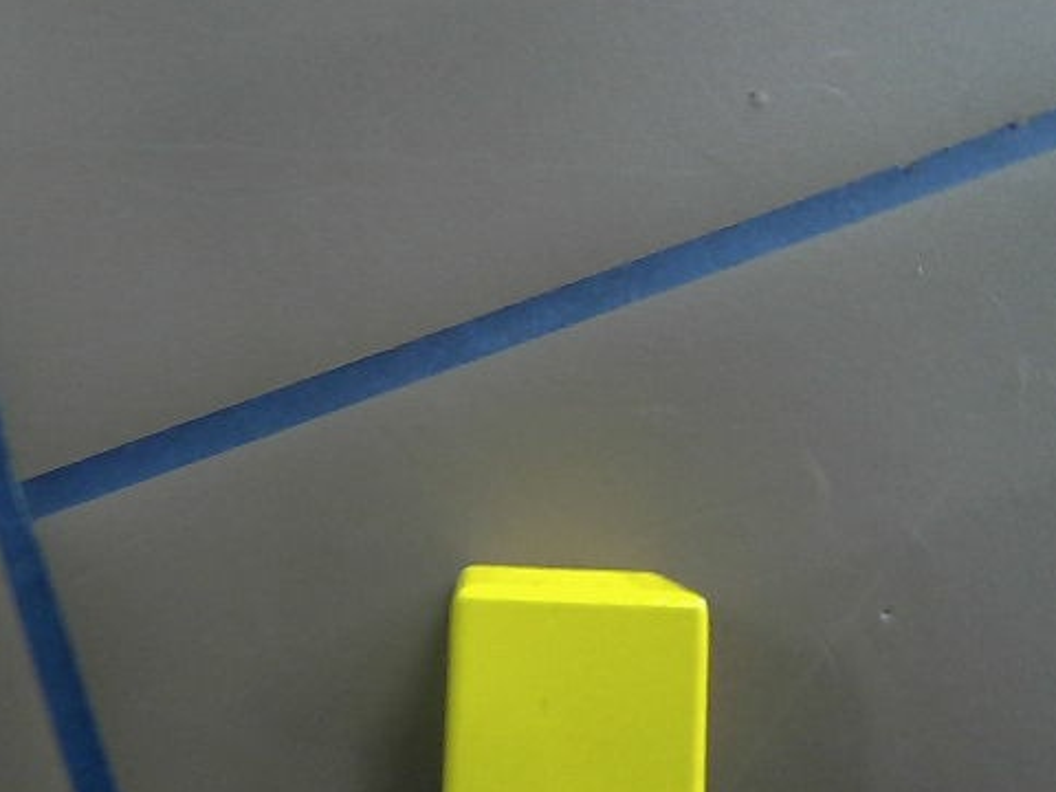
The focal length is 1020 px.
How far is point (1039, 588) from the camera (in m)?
0.247
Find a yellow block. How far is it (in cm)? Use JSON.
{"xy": [575, 667], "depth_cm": 19.5}
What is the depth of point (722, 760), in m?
0.242
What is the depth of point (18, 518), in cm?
24.4
